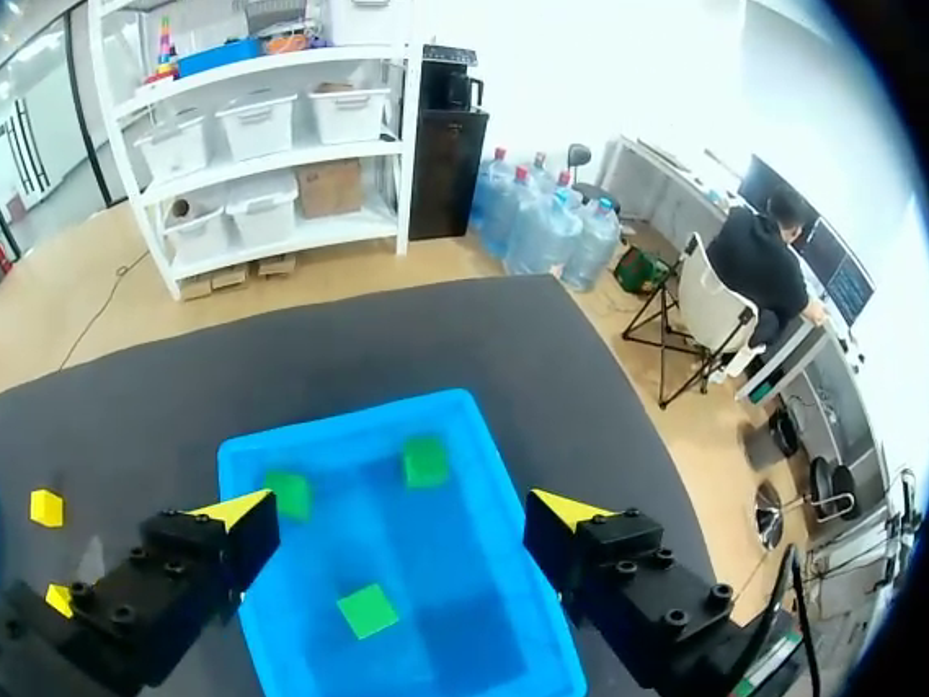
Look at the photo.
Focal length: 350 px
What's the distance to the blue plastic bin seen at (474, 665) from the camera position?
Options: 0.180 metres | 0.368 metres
0.180 metres

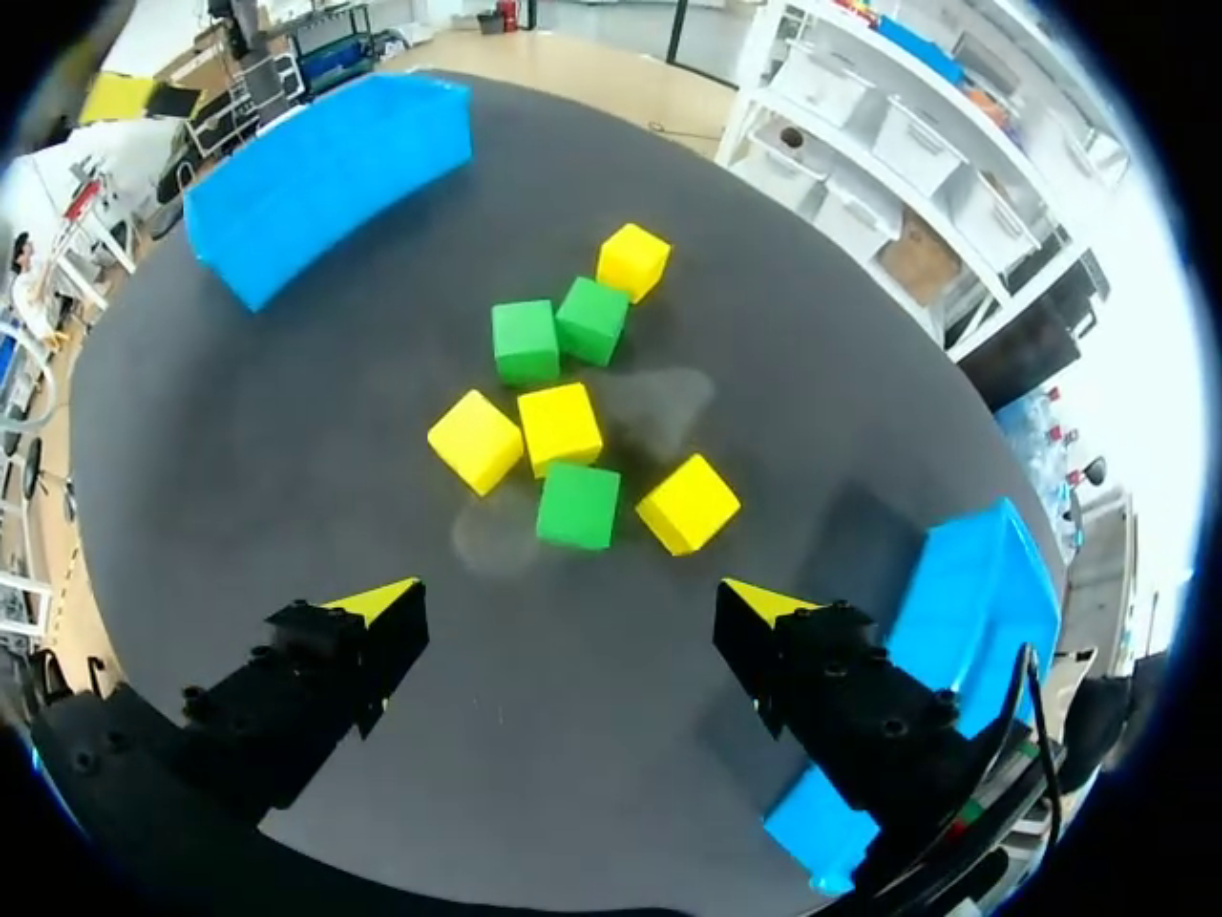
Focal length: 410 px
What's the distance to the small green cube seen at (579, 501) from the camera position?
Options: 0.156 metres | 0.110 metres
0.156 metres

